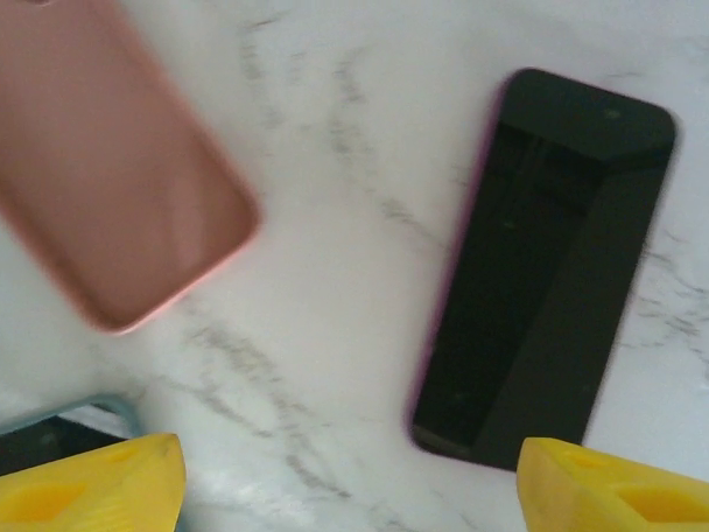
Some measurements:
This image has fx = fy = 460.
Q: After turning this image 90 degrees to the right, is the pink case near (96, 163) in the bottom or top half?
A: top
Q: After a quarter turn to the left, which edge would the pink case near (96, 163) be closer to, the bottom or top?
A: bottom
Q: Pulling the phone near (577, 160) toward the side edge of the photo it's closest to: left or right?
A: right
